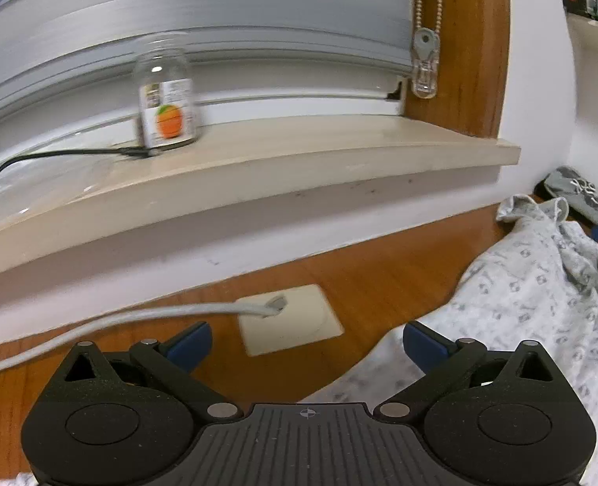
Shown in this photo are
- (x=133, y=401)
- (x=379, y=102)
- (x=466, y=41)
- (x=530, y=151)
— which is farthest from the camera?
(x=530, y=151)

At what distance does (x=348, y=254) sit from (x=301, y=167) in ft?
0.409

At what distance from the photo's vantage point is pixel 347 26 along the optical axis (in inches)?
9.57

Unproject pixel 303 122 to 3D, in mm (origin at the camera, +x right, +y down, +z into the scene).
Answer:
(4, -116, 268)

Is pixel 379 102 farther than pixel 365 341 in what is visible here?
Yes

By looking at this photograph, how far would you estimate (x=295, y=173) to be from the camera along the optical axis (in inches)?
7.16

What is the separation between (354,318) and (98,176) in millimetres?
203

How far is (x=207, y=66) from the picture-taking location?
22.8 cm

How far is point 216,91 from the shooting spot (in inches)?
9.76

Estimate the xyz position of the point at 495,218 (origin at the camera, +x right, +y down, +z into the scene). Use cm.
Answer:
(28.8, -3.9, 36.4)

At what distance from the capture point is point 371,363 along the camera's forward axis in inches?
6.37

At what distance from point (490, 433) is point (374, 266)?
227mm

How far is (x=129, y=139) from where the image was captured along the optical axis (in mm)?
227

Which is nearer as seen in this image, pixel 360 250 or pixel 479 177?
pixel 360 250

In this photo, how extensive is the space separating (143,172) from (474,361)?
183mm

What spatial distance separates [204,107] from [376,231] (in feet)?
0.707

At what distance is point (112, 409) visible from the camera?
0.170ft

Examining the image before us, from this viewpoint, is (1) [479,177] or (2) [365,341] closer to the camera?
(2) [365,341]

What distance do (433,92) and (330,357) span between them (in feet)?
1.033

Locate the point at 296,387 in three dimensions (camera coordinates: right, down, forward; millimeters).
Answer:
(-2, 87, 163)

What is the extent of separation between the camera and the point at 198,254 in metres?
0.223

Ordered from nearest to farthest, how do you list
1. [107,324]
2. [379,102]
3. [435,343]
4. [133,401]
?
[133,401]
[435,343]
[107,324]
[379,102]

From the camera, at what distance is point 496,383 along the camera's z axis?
0.059 meters
